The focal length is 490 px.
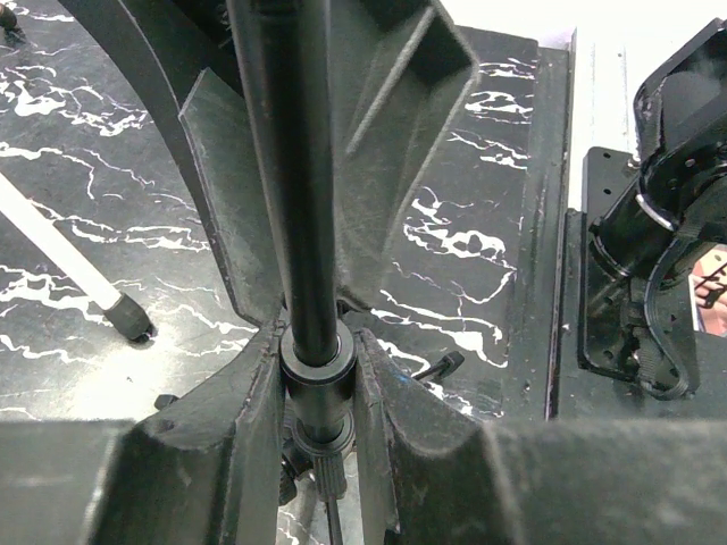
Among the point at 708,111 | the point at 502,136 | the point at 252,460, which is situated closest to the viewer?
the point at 252,460

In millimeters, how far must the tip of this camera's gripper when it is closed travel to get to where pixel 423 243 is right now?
220

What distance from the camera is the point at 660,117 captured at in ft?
0.872

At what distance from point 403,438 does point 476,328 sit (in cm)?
26.8

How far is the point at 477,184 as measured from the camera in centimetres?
39.3

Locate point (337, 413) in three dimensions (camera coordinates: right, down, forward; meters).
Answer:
(-0.007, 0.037, 0.130)

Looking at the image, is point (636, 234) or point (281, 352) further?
point (636, 234)

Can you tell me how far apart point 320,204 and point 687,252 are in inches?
12.08

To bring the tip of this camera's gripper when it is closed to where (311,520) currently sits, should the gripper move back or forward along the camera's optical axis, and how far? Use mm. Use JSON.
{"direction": "forward", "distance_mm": 106}

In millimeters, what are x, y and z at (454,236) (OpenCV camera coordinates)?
(66, -26, 363)

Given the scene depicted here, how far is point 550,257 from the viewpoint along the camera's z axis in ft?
1.191

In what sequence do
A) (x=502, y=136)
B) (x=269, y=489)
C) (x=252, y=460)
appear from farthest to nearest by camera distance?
1. (x=502, y=136)
2. (x=269, y=489)
3. (x=252, y=460)

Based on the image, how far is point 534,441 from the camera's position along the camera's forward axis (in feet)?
0.111

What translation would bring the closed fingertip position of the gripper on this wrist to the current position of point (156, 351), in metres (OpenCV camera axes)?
(-0.115, 0.030, 0.146)

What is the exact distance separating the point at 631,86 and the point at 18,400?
554 millimetres

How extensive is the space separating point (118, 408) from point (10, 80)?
335mm

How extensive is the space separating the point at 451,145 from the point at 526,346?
0.181m

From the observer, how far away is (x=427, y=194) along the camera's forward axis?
0.383 metres

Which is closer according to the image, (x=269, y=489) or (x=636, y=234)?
(x=269, y=489)

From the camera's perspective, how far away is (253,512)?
81mm

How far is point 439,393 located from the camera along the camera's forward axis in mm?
298

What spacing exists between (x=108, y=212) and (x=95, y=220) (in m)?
0.010

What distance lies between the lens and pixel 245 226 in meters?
0.144

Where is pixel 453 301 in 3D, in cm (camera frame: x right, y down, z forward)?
(6.0, 1.9, 33.4)

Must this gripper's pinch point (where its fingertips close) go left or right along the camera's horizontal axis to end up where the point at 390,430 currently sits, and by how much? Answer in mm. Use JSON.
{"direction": "right", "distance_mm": 17}

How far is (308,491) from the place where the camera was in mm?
261

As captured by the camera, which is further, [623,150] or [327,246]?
[623,150]
